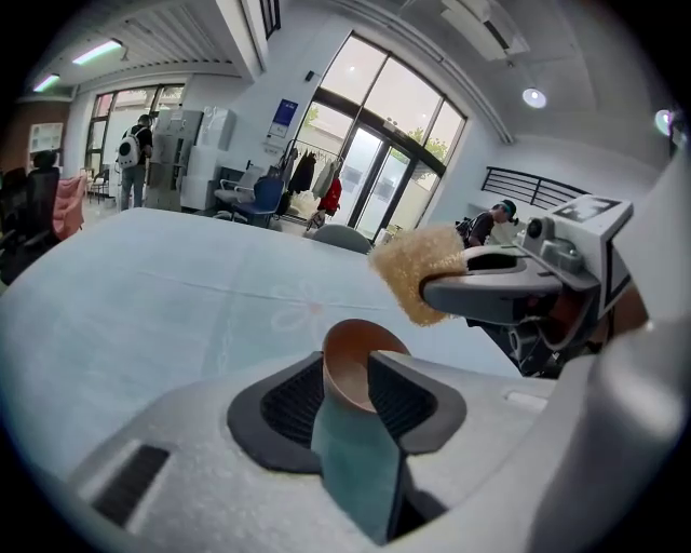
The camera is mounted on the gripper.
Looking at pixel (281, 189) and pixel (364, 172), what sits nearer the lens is pixel (281, 189).
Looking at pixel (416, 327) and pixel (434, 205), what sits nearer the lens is pixel (416, 327).
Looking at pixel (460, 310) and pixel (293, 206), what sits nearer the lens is pixel (460, 310).
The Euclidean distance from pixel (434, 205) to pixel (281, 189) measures 3.76 metres.
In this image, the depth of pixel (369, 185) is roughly 3.45 metres.
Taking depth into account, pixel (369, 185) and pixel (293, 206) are 1.79 metres apart.
